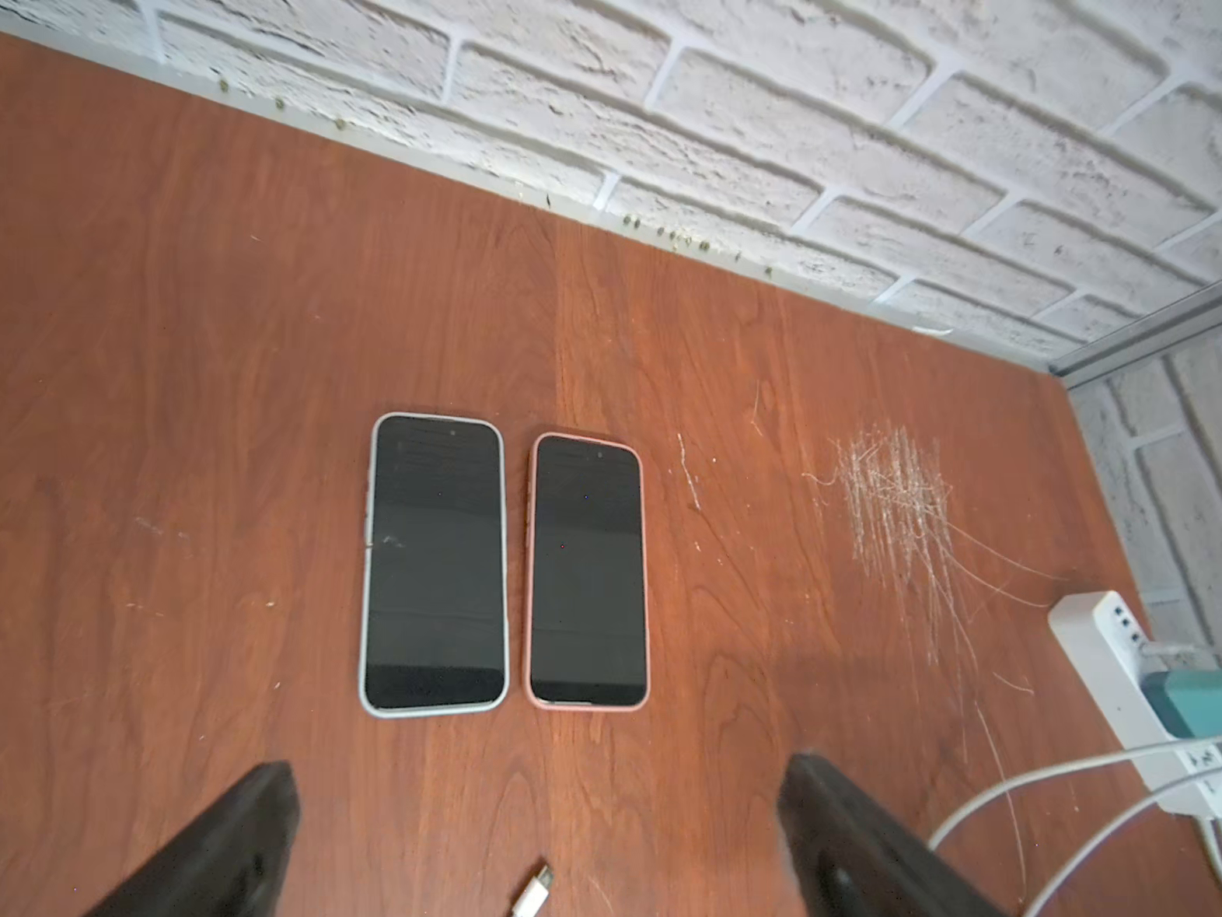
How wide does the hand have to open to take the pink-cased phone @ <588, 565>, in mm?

about 71 millimeters

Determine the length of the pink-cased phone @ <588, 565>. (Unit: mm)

about 150 millimeters

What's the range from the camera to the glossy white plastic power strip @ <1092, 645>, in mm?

about 417 millimeters

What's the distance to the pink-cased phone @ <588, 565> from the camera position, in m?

about 0.310 meters

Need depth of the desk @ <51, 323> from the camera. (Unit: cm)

about 26.1 centimeters

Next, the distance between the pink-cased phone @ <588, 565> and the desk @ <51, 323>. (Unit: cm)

about 30.2 centimeters

